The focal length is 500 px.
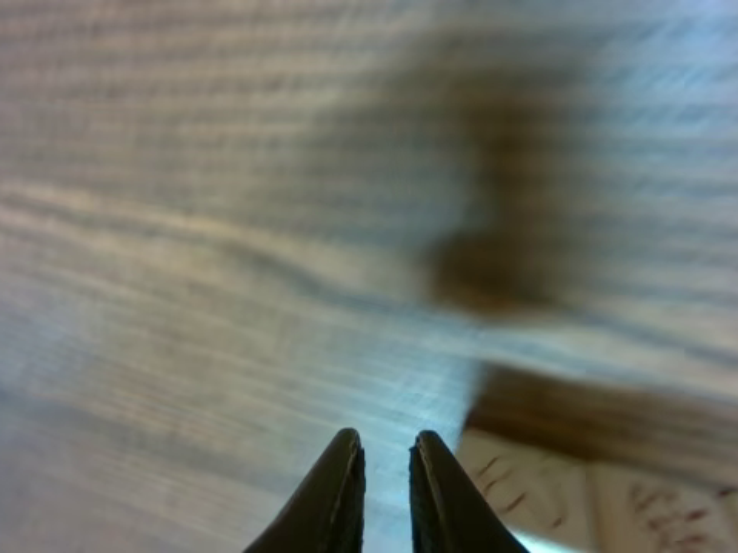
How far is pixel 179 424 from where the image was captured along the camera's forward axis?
6.11 inches

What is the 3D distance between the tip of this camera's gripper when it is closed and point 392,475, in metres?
0.047

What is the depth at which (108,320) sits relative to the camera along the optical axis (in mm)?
152

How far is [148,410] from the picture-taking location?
158 mm

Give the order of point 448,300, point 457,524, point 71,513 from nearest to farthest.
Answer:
point 457,524, point 448,300, point 71,513

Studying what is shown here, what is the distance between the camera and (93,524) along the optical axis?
0.182 meters

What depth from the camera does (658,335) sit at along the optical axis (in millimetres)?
106

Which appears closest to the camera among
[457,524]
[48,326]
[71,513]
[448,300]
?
[457,524]

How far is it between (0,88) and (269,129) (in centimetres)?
8.3

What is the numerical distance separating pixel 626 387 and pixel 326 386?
0.074 m

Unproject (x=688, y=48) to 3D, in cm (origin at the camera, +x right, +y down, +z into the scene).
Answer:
(6.0, -4.3, 9.0)

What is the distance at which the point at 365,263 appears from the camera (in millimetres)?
122

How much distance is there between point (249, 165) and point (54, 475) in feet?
0.461

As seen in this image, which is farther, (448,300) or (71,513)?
(71,513)

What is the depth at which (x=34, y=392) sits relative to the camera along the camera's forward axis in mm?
171

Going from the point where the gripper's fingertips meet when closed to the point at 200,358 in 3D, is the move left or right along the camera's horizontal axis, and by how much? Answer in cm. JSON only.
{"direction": "left", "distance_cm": 5.1}

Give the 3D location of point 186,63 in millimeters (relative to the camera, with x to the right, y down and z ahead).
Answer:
(-44, -52, 122)

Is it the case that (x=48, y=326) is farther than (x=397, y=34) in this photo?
Yes

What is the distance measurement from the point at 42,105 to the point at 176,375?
0.084m

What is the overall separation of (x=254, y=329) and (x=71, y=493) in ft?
0.353

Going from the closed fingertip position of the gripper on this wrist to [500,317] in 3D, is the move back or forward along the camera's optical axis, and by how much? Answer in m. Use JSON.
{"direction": "forward", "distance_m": 0.020}

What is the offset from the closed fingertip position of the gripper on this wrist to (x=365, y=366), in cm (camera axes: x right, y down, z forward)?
(-0.4, -1.1, 3.5)

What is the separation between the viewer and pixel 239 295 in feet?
0.444

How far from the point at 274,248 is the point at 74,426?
10.3 centimetres

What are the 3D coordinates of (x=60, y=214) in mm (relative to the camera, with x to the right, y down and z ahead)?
(-89, -18, 146)

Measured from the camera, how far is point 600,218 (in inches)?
4.05

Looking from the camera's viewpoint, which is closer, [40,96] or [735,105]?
[735,105]
